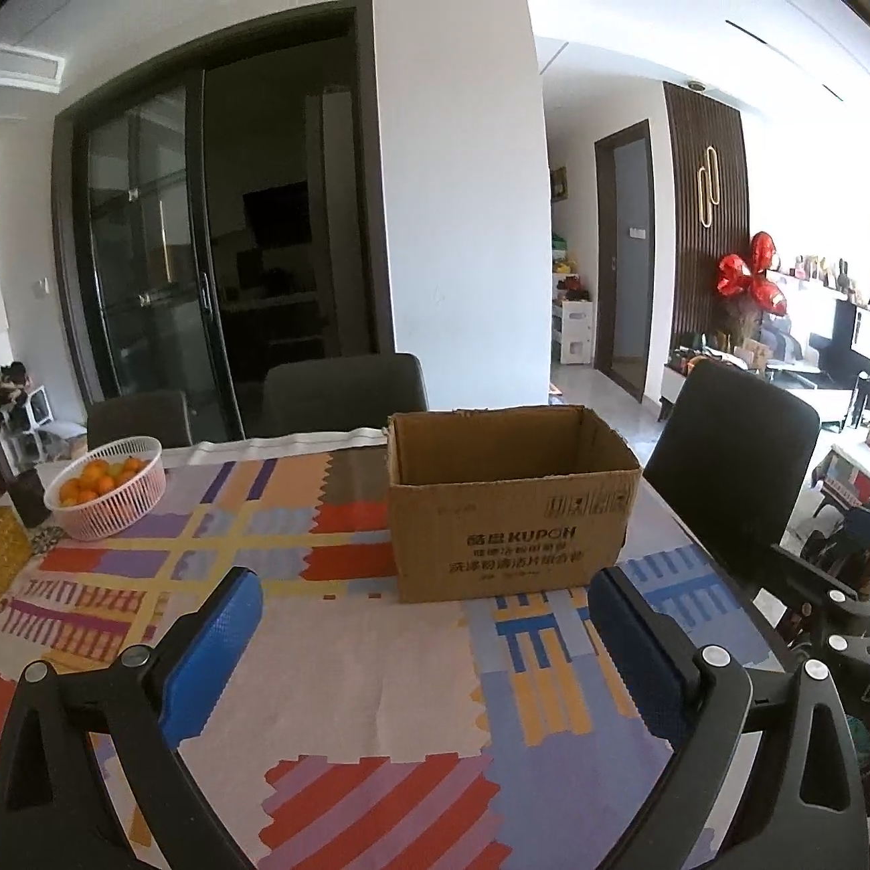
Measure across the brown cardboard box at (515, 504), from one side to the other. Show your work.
Actual size ≈ 20.2 cm
Edges: (510, 409), (520, 592)
Size in pixels = √((520 − 510)² + (592 − 409)²) = 183 px
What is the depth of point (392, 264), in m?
1.335
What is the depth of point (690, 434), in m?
0.781
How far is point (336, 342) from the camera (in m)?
1.708
